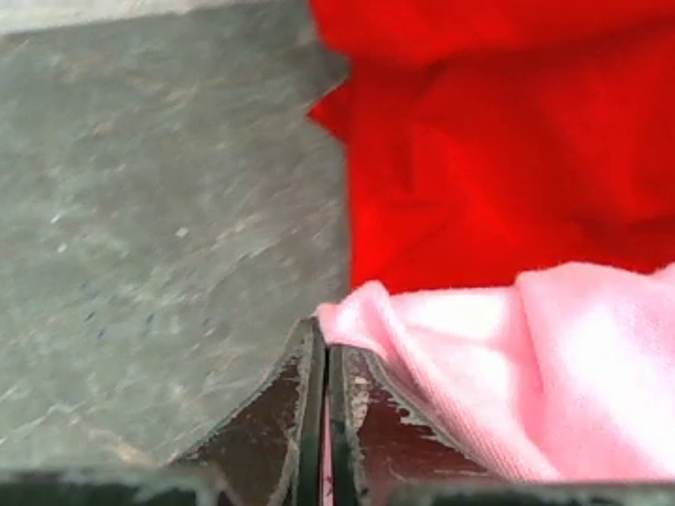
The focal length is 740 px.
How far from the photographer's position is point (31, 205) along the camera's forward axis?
0.464 m

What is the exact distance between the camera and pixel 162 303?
0.430 m

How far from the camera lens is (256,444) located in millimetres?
86

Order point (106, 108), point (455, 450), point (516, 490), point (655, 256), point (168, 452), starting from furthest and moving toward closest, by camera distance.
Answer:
point (106, 108)
point (655, 256)
point (168, 452)
point (455, 450)
point (516, 490)

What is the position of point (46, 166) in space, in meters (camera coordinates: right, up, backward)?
(-0.193, 0.057, -0.485)

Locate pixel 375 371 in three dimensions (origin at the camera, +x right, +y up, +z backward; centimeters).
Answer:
(0.6, -1.8, -11.4)

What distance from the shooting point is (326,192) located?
1.613 ft

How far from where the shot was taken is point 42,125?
506 mm

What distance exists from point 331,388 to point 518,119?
1.178 ft

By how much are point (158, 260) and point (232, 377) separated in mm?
92

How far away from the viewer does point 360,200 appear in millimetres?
464

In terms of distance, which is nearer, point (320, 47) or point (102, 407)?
point (102, 407)

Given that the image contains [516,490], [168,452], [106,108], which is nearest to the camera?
[516,490]

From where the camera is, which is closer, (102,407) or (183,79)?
(102,407)

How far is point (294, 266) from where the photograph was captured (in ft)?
1.490

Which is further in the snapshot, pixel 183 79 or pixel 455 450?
pixel 183 79

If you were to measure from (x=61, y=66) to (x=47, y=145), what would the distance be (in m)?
0.082

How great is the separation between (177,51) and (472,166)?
9.85 inches

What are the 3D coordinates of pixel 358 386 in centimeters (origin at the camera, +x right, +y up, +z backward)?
(0.3, -1.9, -10.6)

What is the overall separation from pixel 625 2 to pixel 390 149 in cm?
17.8

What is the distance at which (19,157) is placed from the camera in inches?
19.19

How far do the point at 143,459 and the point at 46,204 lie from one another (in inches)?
7.28

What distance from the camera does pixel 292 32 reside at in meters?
0.590
